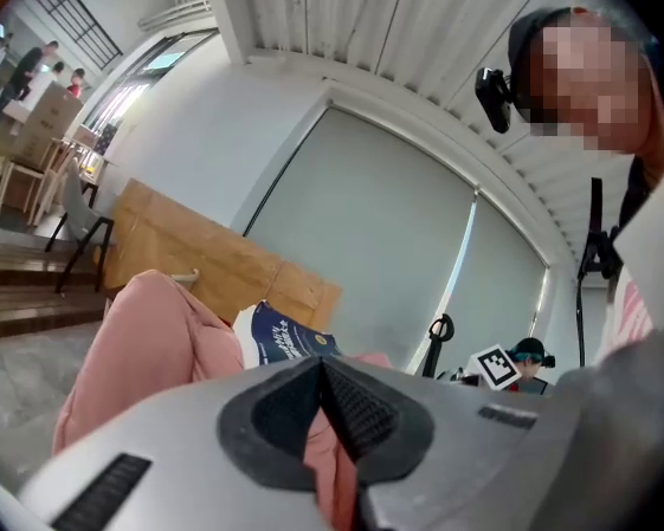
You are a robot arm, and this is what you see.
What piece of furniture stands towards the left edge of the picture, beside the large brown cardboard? A grey chair with dark legs
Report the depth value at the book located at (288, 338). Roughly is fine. approximately 33 cm
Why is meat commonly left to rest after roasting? Resting allows the juices to redistribute, so that the meat remains moist when it is carved.
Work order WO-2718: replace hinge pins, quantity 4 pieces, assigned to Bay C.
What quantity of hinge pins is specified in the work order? The work order specifies 4 pieces.
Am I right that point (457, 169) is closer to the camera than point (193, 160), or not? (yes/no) no
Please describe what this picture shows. The picture is a tilted wide-angle view from a gripper in a white-walled room, showing a person in pink trousers, a dark blue printed item, and other people wearing head-mounted devices.
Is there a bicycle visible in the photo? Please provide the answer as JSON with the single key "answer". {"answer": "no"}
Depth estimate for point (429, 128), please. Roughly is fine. approximately 128 cm
